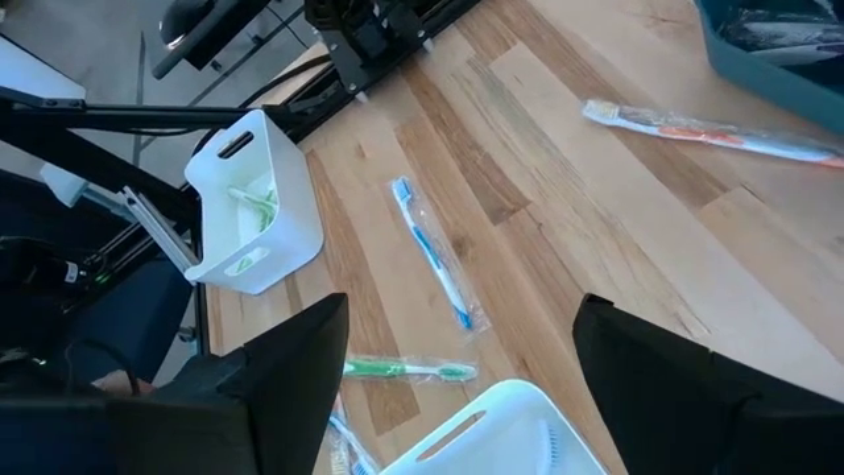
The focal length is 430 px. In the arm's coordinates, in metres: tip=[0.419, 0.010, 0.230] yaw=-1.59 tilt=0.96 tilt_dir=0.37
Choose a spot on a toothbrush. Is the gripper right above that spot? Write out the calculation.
Toothbrush: at (402, 190)
Going straight down, the gripper lands at: (602, 413)
Gap right in the image ≈ -0.161 m
Gap up in the image ≈ 0.234 m
Image right, in the arm's axes = (cos(yaw), sin(yaw)) = (cos(-1.59), sin(-1.59)) = (-0.019, -1.000)
Image up, in the arm's axes = (-sin(yaw), cos(yaw)) = (1.000, -0.019)
Move = gap right * image right + gap up * image up = -0.161 * (-0.019, -1.000) + 0.234 * (1.000, -0.019) = (0.237, 0.157) m
Goal = tip + move = (0.419, 0.010) + (0.237, 0.157) = (0.656, 0.167) m
Length of the move = sqrt(0.237^2 + 0.157^2) = 0.284 m
Lined up (within 0.02 m)? 0.284 >= 0.02, so no
